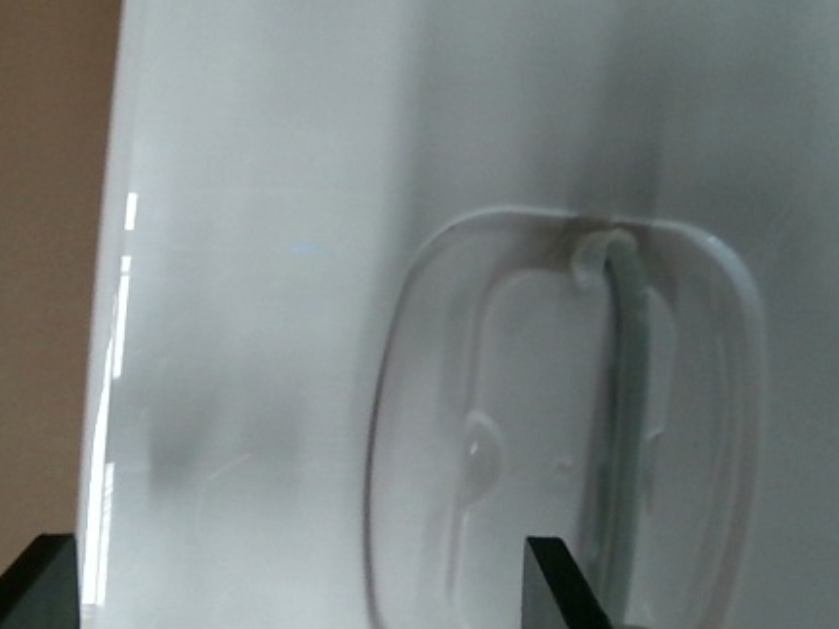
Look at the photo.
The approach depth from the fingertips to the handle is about 35mm.
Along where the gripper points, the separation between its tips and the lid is 30mm.
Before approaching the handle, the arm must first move 83mm right and 26mm up.
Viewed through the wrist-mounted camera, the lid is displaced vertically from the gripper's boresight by 90mm up.
